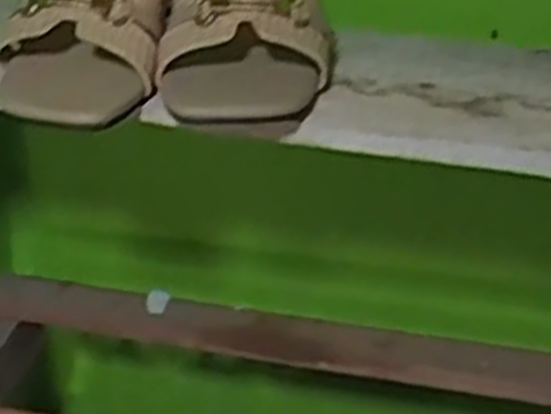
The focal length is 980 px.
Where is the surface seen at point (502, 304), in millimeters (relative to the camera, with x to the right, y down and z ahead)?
(204, 88, 888)

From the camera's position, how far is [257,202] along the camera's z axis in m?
0.869

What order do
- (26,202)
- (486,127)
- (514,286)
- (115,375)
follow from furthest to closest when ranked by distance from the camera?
(115,375)
(26,202)
(514,286)
(486,127)

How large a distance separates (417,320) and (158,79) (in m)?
0.514

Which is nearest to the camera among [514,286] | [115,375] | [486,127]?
[486,127]

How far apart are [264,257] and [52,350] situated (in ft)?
0.936

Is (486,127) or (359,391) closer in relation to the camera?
(486,127)

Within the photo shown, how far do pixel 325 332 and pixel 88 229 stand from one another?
12.35 inches

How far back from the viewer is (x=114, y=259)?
1009 millimetres

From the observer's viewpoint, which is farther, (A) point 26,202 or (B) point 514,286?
(A) point 26,202

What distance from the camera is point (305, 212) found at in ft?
2.813

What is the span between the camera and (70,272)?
3.358ft

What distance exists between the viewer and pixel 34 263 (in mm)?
1015

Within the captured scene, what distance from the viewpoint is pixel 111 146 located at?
0.880 m

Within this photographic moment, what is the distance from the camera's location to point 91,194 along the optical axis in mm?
940

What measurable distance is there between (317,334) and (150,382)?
33.8cm

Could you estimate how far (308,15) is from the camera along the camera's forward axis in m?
0.526

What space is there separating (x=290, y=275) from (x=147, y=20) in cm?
46.7

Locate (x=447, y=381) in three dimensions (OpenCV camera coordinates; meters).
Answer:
(0.133, 0.134, 0.761)

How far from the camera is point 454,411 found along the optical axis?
0.966 metres

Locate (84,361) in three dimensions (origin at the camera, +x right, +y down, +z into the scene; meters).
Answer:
(-0.208, 0.168, 1.066)

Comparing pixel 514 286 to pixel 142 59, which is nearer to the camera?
pixel 142 59

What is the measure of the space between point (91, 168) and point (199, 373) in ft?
0.870
